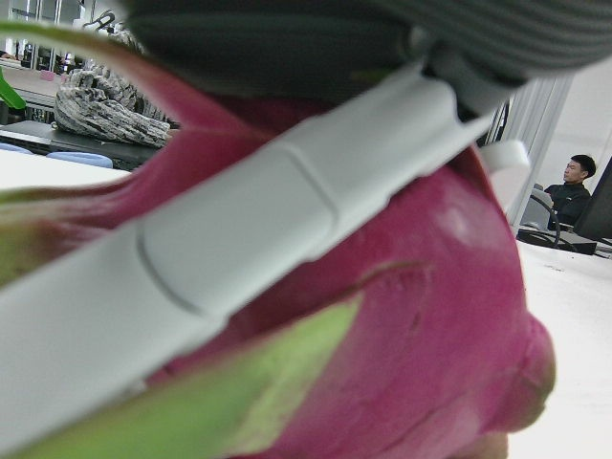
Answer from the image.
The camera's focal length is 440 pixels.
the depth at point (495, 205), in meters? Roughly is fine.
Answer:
0.10
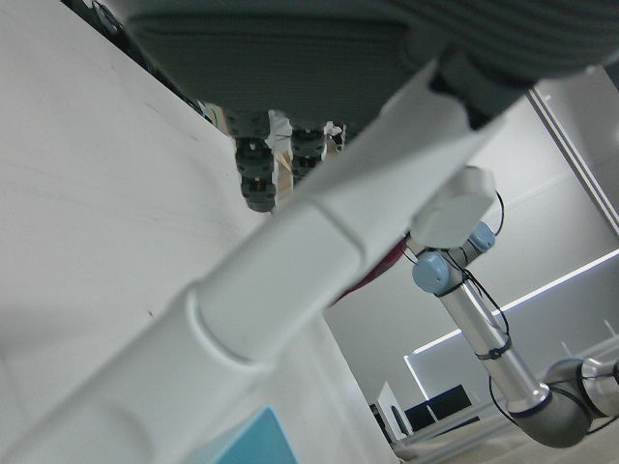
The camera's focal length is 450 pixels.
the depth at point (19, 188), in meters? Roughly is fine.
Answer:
0.41
